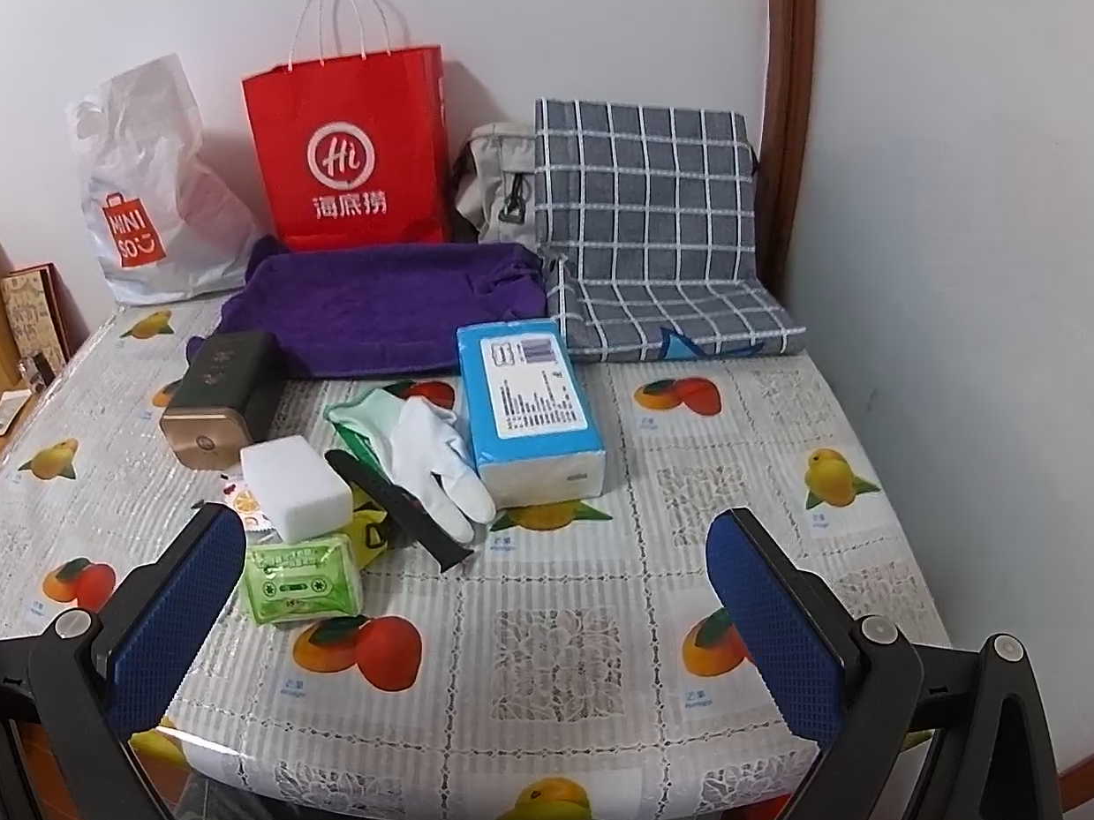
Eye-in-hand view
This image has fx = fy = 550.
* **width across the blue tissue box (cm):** 8.8
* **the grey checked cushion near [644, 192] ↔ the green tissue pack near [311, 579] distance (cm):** 51.6
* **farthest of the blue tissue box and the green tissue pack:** blue tissue box
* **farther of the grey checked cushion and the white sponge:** grey checked cushion
